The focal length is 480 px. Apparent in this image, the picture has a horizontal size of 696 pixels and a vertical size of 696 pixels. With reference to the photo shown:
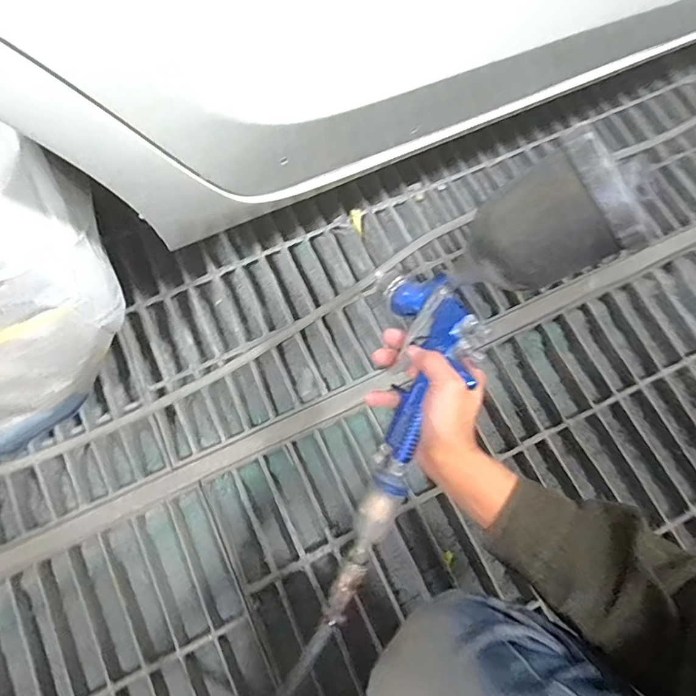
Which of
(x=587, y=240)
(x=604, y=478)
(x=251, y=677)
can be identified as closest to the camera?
(x=587, y=240)

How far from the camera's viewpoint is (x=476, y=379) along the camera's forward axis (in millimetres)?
419

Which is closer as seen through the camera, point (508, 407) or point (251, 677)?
point (251, 677)

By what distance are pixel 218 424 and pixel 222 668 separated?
0.314m

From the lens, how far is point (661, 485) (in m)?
0.696

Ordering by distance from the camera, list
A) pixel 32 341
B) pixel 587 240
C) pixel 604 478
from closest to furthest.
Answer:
1. pixel 587 240
2. pixel 32 341
3. pixel 604 478

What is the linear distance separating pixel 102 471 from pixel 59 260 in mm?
384

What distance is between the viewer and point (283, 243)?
2.563ft

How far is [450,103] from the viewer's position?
77.5 centimetres

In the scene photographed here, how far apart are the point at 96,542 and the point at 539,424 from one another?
65.4cm

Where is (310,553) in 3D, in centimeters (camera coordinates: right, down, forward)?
(-5.0, 27.6, 64.3)

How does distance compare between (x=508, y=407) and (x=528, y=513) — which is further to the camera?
(x=508, y=407)

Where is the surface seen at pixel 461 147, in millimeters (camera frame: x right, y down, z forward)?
(198, -349, 836)

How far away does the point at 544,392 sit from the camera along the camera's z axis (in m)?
0.730

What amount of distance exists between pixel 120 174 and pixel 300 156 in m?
0.463

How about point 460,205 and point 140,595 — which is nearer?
point 140,595

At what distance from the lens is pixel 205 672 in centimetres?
61.4

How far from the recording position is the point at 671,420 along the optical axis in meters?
0.727

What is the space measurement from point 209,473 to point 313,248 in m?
0.399

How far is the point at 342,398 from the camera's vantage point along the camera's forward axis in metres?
0.712

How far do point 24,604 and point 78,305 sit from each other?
1.433 feet

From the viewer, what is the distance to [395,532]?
67.0 centimetres

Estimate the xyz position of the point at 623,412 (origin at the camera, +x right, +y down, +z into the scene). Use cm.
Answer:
(41.8, 9.8, 72.7)
